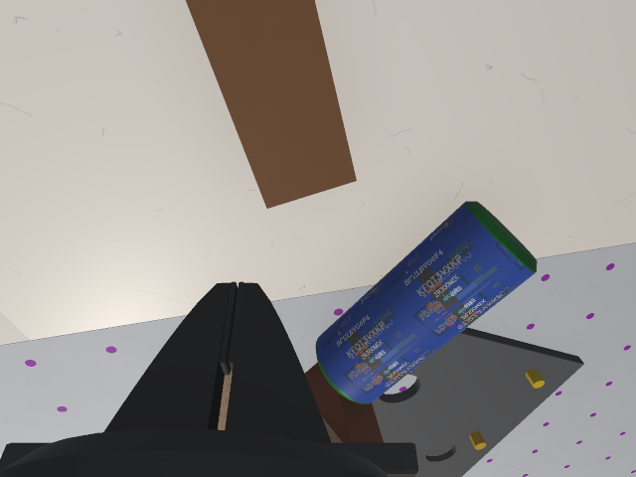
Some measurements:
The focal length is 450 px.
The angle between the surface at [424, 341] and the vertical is 84°.
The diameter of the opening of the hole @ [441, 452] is 1.2 inches.
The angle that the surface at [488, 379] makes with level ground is 0°.
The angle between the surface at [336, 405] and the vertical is 1°.
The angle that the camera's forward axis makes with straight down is 36°.
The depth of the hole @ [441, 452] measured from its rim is 0.2 inches.
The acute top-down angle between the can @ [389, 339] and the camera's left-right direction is 49°.
